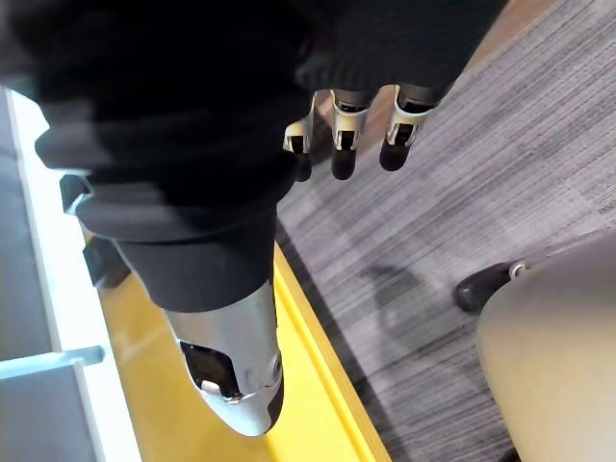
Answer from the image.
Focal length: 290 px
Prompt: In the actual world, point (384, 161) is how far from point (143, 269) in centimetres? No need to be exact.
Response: 15 centimetres

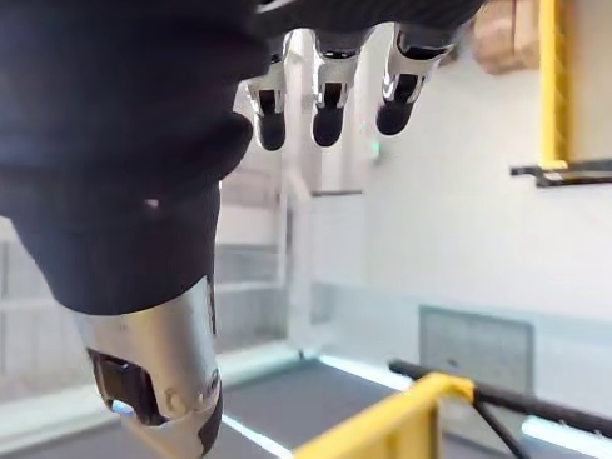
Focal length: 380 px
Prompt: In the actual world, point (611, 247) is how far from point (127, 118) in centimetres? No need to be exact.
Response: 235 centimetres

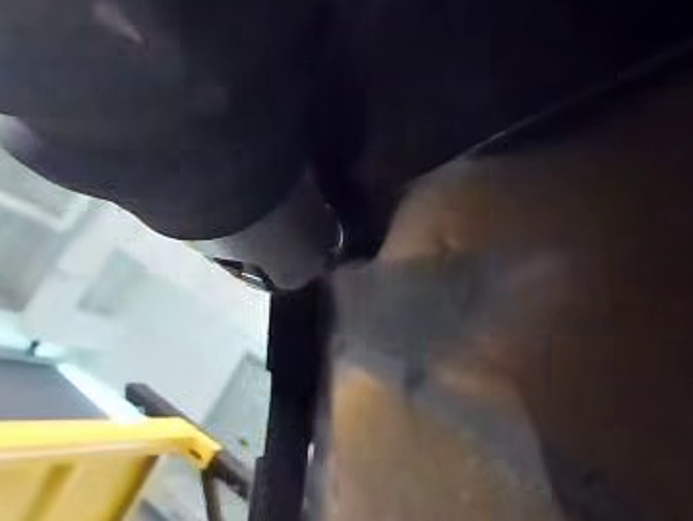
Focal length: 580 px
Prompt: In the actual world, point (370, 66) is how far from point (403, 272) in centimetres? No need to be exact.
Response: 3 centimetres

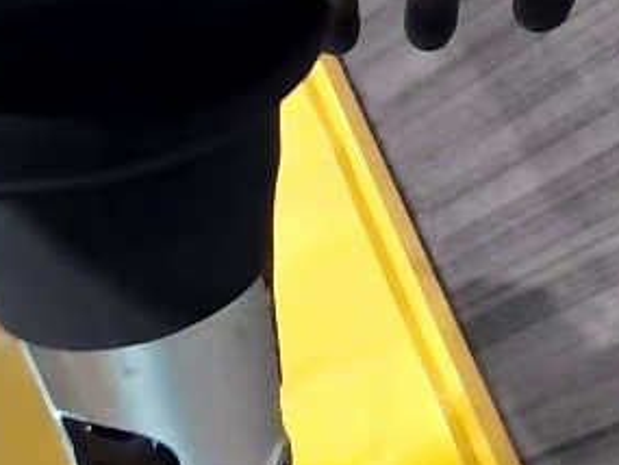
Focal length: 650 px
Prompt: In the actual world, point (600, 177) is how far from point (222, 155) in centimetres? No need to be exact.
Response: 61 centimetres

